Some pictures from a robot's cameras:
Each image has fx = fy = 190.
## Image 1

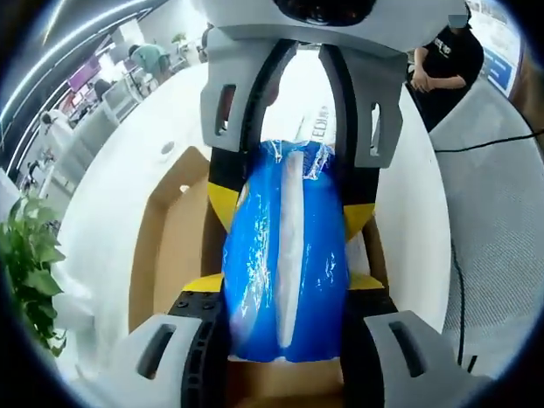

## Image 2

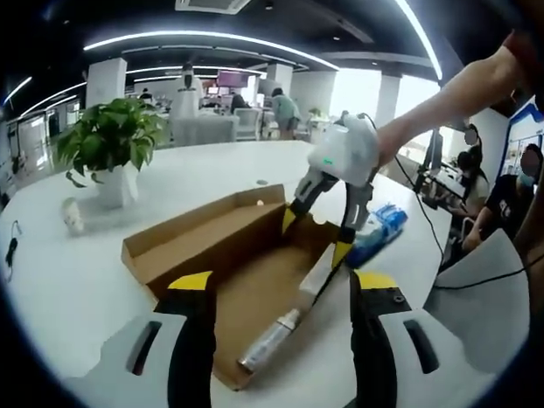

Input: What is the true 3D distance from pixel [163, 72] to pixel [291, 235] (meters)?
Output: 6.999 meters
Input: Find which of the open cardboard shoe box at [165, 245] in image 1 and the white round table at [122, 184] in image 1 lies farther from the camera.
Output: The white round table
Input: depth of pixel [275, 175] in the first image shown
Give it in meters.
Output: 0.101 meters
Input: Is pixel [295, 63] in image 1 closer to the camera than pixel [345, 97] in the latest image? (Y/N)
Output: Y
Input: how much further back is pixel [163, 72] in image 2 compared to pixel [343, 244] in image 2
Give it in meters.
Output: 4.028 meters
